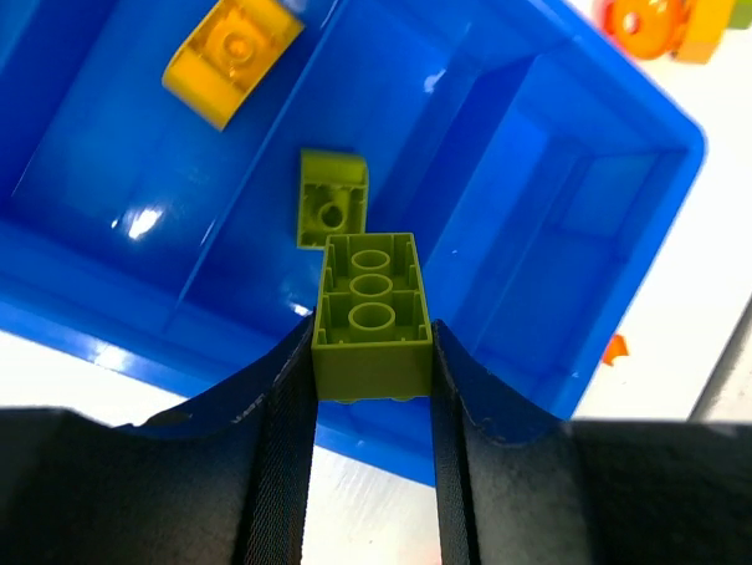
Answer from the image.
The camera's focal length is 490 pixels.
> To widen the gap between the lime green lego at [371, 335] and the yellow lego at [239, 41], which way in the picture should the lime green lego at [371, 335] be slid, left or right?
Right.
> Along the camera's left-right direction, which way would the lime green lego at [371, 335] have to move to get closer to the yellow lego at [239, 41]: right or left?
Left.
